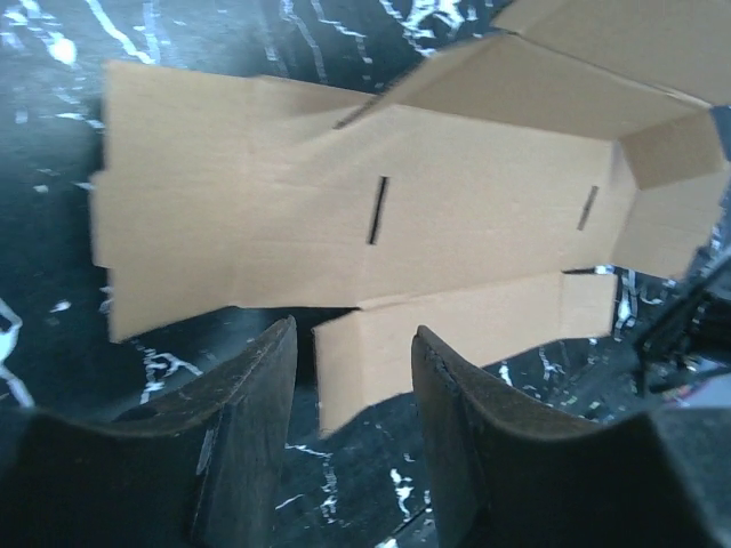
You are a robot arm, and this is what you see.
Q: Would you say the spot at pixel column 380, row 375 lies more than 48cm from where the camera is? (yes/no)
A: no
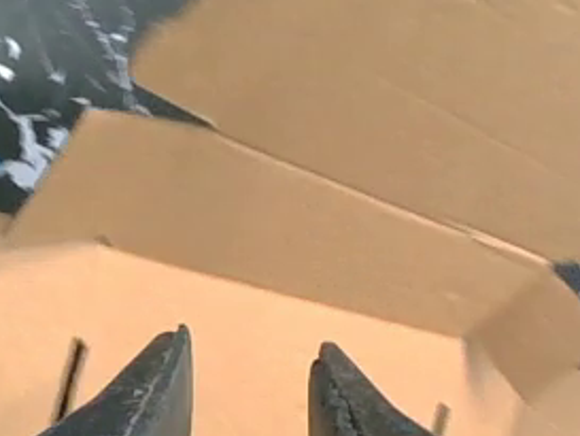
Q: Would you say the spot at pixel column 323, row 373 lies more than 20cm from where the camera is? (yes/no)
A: no
